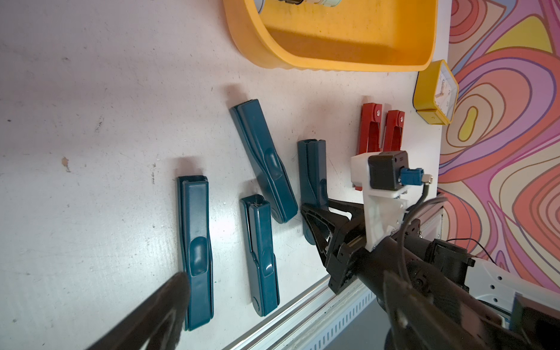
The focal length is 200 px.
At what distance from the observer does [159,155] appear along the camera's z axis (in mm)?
185

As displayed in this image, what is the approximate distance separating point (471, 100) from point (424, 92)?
10.27 inches

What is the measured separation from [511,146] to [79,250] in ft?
2.79

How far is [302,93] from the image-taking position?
0.27 meters

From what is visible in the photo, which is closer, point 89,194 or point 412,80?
point 89,194

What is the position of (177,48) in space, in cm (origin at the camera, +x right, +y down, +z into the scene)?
(-9.2, -10.7, 18.0)

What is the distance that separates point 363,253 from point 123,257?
0.751ft

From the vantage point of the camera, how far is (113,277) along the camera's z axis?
7.06 inches

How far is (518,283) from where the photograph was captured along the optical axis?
315 millimetres

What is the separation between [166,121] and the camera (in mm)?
184

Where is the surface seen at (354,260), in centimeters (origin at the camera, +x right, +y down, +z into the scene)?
(7.7, 8.2, 20.8)

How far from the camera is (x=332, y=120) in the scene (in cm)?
30.7

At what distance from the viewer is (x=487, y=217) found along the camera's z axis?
578 millimetres

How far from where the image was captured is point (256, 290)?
24.3 centimetres

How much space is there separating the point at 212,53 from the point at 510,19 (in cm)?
72.8

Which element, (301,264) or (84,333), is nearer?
(84,333)

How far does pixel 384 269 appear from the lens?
0.651 ft

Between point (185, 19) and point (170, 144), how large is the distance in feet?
0.35

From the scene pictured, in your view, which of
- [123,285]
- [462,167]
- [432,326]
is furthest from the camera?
[462,167]

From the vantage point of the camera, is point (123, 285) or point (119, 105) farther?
point (123, 285)

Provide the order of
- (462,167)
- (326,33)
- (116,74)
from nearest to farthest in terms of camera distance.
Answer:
(116,74) < (326,33) < (462,167)

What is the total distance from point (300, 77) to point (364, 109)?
139mm

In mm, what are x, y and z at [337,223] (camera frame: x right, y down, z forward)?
(66, 51, 229)
